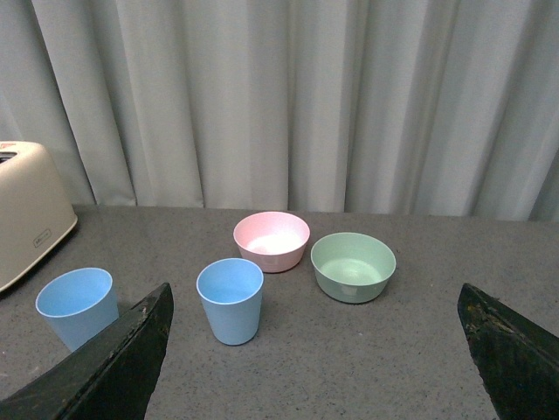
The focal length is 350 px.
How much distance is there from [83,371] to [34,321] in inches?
19.76

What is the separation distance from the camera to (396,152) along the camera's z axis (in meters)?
0.635

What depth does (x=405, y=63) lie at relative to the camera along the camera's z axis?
56.0 centimetres

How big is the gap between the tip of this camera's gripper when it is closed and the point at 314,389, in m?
0.321

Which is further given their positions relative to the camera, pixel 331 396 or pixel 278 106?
pixel 278 106

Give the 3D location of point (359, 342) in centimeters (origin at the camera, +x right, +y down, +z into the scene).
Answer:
(9.7, 15.7, 42.5)

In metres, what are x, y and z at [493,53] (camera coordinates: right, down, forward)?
(0.340, -0.255, 0.548)

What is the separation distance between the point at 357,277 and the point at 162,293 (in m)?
0.464

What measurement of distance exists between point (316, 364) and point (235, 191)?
39.5 centimetres

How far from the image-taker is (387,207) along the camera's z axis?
698mm

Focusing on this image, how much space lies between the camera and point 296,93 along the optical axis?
2.014ft

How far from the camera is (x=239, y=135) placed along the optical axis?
0.629 metres

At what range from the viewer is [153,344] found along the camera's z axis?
0.281ft

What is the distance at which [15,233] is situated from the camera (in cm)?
50.3

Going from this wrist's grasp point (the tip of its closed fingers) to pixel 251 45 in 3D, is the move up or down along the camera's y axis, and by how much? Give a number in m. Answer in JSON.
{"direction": "up", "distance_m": 0.284}

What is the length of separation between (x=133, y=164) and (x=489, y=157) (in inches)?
27.24

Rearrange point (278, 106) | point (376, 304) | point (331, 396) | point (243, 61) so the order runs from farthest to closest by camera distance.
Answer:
point (278, 106)
point (243, 61)
point (376, 304)
point (331, 396)

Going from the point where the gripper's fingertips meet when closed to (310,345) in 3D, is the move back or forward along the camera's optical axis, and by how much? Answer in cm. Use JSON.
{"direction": "forward", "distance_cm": 32.1}

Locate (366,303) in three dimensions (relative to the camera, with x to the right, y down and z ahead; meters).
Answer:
(0.119, 0.123, 0.481)

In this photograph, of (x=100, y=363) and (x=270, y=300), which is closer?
(x=100, y=363)

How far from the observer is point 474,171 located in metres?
0.649

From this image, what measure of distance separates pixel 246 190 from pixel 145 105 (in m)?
0.237

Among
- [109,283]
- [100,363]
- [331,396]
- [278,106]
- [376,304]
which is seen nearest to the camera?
[100,363]

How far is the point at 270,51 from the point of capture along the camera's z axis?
0.550 meters

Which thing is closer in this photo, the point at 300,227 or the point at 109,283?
the point at 109,283

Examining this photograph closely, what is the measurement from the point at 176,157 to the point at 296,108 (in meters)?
0.239

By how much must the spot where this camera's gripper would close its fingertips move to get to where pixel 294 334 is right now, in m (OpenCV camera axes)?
(0.011, 0.129, 0.336)
